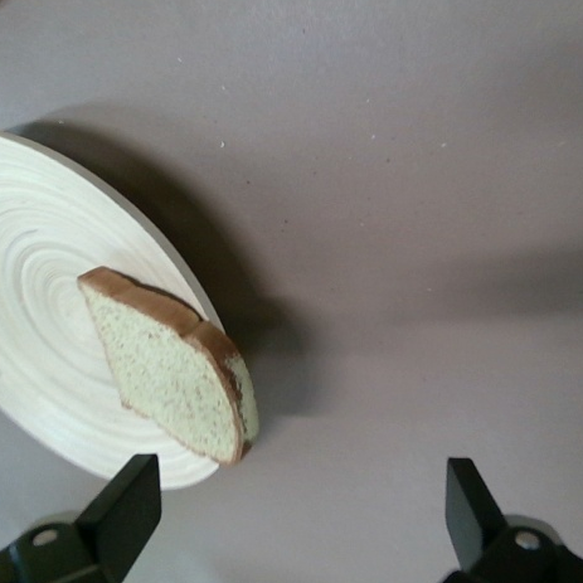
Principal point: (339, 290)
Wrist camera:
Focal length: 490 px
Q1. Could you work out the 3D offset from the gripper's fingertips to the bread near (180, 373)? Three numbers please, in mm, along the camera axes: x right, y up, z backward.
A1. (-83, 11, -125)

